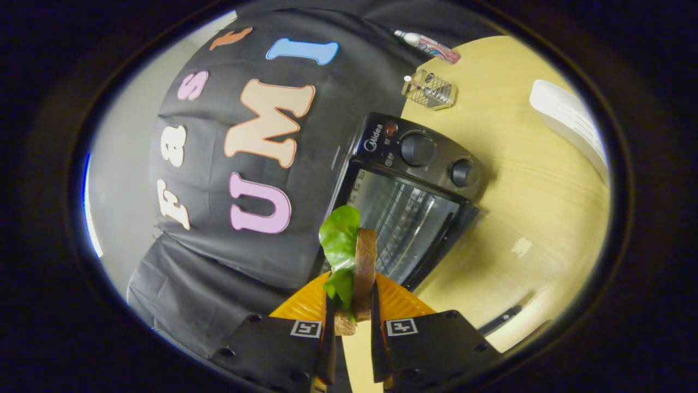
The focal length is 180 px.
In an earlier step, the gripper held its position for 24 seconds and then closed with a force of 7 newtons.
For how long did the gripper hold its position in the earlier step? The gripper held its position for 24 seconds.
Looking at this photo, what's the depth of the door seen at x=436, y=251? 0.223 metres
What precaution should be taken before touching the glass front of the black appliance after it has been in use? Allow it to cool first
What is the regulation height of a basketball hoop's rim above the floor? The rim of a regulation basketball hoop is 3.05 metres (10 feet) above the floor.
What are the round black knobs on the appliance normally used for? Adjusting its settings
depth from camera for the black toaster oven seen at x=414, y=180 0.164 metres
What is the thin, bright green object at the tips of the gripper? A leaf
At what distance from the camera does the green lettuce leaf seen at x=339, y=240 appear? 0.139 metres
